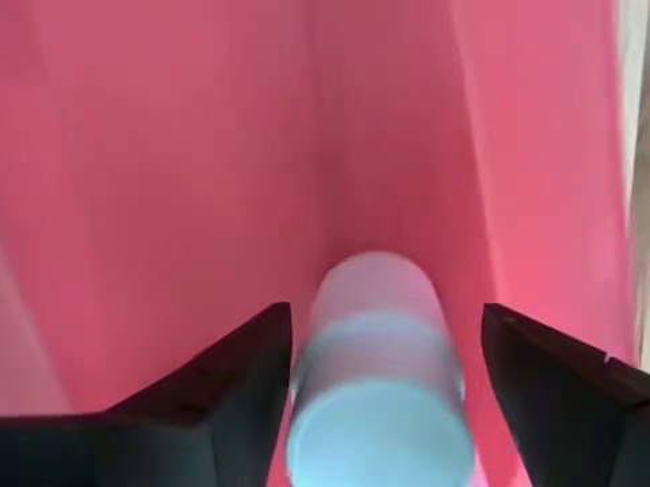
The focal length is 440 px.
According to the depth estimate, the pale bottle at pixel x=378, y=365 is 8.0 centimetres from the camera.
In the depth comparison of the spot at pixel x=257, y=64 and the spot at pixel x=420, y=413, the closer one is the spot at pixel x=420, y=413.
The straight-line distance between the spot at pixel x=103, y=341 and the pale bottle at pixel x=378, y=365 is 12.2 centimetres.
